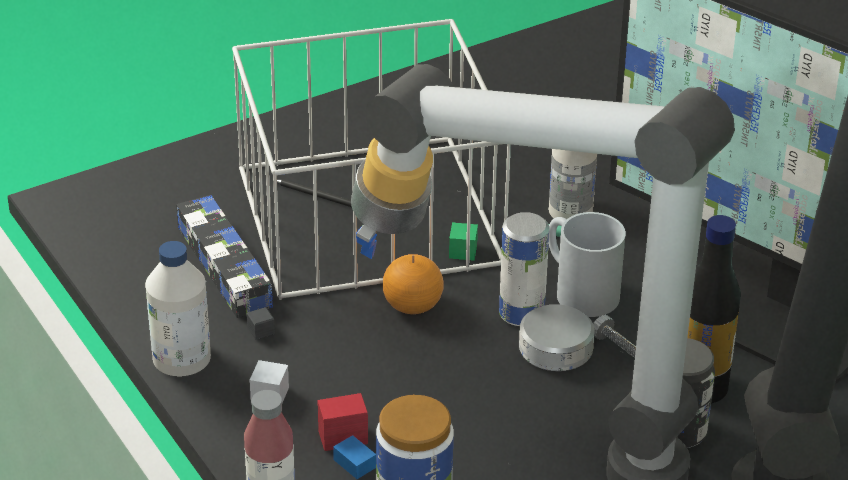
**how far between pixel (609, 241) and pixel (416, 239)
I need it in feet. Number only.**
0.8

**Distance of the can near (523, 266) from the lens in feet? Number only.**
7.7

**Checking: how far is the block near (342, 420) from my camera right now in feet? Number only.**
7.2

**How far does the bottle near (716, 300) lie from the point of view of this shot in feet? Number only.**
7.2

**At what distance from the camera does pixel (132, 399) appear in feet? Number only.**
11.4

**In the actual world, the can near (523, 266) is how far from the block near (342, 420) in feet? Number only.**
0.9

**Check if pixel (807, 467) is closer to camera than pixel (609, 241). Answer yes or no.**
yes

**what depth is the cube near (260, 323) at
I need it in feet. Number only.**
7.7

